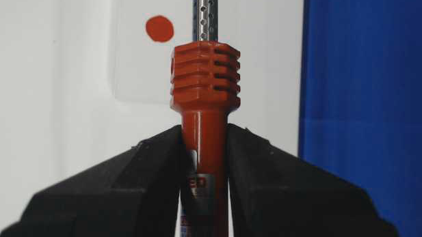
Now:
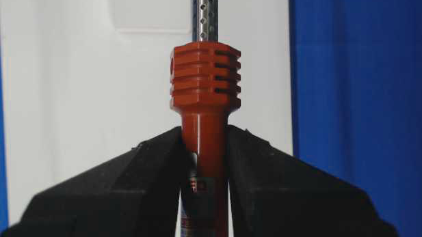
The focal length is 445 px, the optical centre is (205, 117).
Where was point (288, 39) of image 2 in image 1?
[298, 114]
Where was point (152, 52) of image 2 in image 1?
[151, 123]
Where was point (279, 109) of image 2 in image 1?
hidden
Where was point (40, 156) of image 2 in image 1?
hidden
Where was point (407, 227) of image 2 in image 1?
out of view
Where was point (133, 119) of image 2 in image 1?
hidden
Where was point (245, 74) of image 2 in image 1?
hidden
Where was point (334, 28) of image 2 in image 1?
[348, 104]
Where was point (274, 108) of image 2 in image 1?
hidden
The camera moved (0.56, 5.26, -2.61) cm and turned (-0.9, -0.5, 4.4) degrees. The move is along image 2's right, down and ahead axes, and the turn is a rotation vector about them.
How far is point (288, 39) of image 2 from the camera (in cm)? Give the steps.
In image 1: (298, 114)
Lens distortion: small
Without the rotation = (298, 114) rotated by (0.9, 0.5, -4.4) degrees = (301, 100)
Shift in y = 100 - 39 = 61 px
Pixels from centre = 100 - 117 = -17 px
Depth = (focal length * move down - pixels from centre * move ahead) / shift = (445 * 5.26 - (-17) * (-2.61)) / 61 = (2340.7 - 44.37) / 61 = 2296.33 / 61 = 37.6 cm
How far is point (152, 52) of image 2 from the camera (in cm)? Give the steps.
In image 1: (151, 123)
Lens distortion: small
Without the rotation = (151, 123) rotated by (0.9, 0.5, -4.4) degrees = (155, 120)
Shift in y = 120 - 52 = 68 px
Pixels from centre = 120 - 117 = 3 px
Depth = (focal length * move down - pixels from centre * move ahead) / shift = (445 * 5.26 - 3 * (-2.61)) / 68 = (2340.7 - (-7.83)) / 68 = 2348.53 / 68 = 34.5 cm
